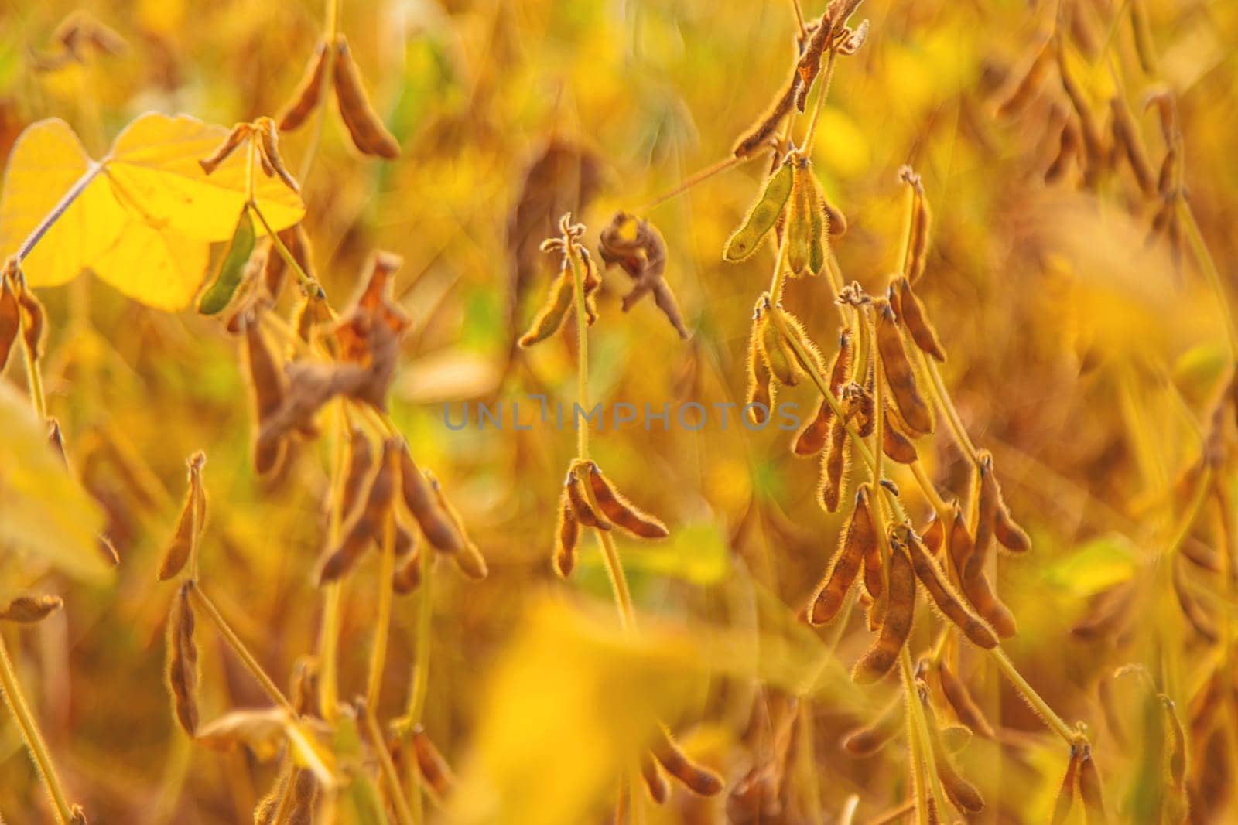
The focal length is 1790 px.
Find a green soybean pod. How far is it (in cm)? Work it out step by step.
Position in the image: (800, 219)
Opposite edges: (796, 274), (802, 158)
Size in pixels = √((802 - 796)² + (274 - 158)²) = 116 px
Actual size ≈ 3.8 cm
Distance from the camera = focal length × actual size / size in pixels = 1790 × 3.8 / 116 = 58.6 cm
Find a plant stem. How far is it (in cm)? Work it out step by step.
Position in the image: (383, 612)
Opposite edges: (371, 711), (393, 506)
Size in pixels = √((393 - 371)² + (711 - 506)²) = 206 px
Actual size ≈ 6.4 cm
Distance from the camera = focal length × actual size / size in pixels = 1790 × 6.4 / 206 = 55.6 cm
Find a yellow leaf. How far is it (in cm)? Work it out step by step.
Position in the image: (185, 181)
Opposite edges: (113, 146), (296, 220)
Size in pixels = √((296 - 113)² + (220 - 146)²) = 197 px
Actual size ≈ 7.2 cm
Distance from the camera = focal length × actual size / size in pixels = 1790 × 7.2 / 197 = 65.4 cm
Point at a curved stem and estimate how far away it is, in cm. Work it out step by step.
Position in the image: (241, 651)
Opposite edges: (192, 587), (294, 717)
Size in pixels = √((294 - 192)² + (717 - 587)²) = 165 px
Actual size ≈ 5.5 cm
Distance from the camera = focal length × actual size / size in pixels = 1790 × 5.5 / 165 = 59.7 cm
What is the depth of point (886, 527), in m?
0.576
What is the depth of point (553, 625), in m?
0.416
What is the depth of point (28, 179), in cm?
66.0
